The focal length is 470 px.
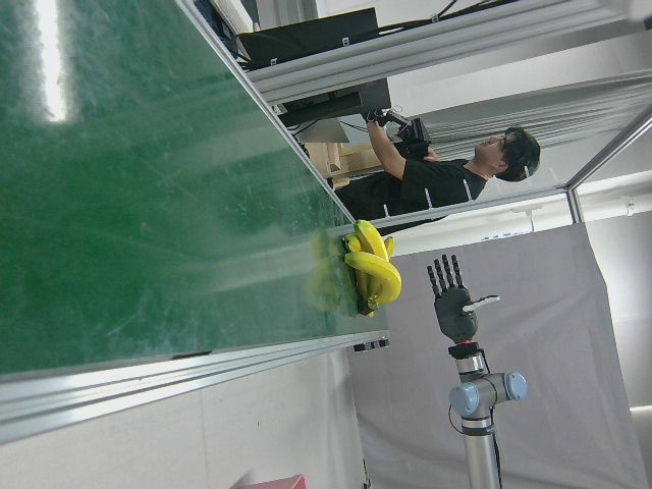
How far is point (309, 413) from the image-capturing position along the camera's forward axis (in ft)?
3.83

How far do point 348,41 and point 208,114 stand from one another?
1.408 feet

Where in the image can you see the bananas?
(375,268)

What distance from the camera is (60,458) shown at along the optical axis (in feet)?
1.38

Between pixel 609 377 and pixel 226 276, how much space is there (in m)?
1.58

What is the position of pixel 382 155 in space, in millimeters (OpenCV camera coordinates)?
(222, -362, 1906)

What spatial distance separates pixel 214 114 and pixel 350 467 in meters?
1.40

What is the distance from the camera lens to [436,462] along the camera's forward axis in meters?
1.59

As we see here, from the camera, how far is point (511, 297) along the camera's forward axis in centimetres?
161.8

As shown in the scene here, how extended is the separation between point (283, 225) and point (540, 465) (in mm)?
1447

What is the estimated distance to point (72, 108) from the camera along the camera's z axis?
0.652 ft

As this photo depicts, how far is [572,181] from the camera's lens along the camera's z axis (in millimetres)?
1540

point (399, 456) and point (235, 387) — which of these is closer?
point (235, 387)

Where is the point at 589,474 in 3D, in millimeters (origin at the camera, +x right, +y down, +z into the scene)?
(823, 724, 1472)

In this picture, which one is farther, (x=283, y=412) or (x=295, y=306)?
(x=283, y=412)

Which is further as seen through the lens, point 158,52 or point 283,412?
point 283,412

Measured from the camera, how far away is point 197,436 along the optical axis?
65.1 cm

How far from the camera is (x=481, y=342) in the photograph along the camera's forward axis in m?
1.62

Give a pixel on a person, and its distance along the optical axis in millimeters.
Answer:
(428,179), 1850 millimeters
